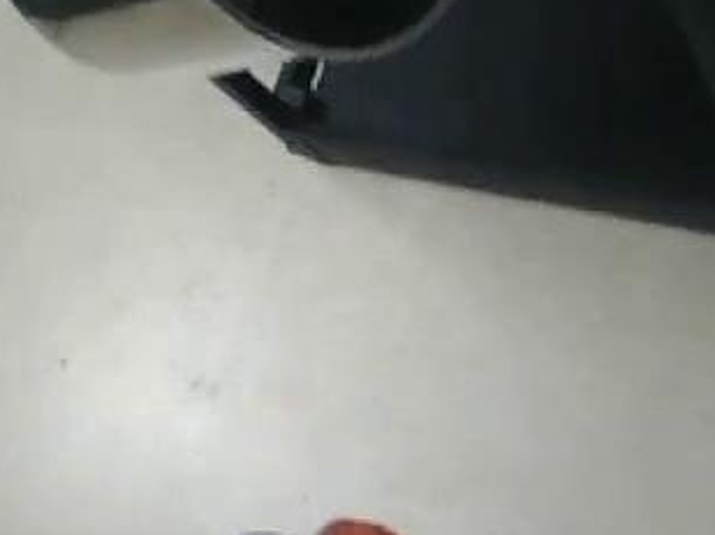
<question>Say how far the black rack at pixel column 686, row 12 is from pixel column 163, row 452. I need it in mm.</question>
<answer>About 310 mm.</answer>
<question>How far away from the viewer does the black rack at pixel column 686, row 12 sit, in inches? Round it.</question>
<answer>About 10 in.</answer>
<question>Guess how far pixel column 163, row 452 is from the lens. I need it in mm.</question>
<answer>About 492 mm.</answer>
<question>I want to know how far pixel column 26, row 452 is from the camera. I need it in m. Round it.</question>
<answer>About 0.53 m.</answer>
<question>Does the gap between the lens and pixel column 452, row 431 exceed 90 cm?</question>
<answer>No.</answer>
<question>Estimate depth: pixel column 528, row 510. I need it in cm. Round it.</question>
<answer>About 40 cm.</answer>
